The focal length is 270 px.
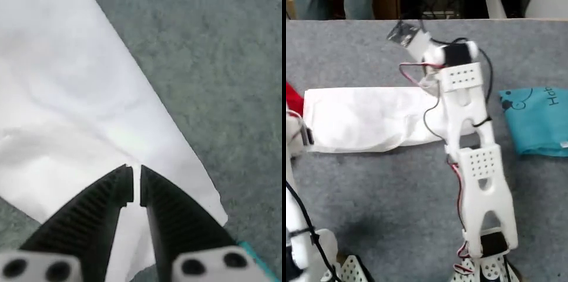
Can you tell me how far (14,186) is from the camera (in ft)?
0.63

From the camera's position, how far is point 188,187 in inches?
8.57

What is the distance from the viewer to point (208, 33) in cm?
19.6

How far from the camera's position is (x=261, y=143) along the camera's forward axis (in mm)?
224

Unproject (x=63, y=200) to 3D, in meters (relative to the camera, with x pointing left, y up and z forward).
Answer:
(0.057, -0.044, 0.201)

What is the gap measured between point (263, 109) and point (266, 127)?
15 mm

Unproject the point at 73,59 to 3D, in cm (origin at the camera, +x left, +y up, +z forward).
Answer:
(4.6, 5.5, 18.1)

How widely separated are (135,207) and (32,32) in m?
0.14

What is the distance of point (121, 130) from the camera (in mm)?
198

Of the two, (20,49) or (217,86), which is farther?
(217,86)

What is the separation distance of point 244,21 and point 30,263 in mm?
206

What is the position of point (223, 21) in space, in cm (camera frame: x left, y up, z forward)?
(-6.1, 8.9, 19.6)

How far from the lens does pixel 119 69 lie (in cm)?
18.8

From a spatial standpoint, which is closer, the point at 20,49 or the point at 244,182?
the point at 20,49

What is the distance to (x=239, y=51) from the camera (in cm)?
20.3

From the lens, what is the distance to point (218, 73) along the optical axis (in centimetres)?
20.4

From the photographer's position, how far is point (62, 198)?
0.20 m

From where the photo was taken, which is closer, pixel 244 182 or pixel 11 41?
pixel 11 41

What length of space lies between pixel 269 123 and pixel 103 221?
180 millimetres

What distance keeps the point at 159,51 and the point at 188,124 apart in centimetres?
5.9

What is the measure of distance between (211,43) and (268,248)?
19.3 cm
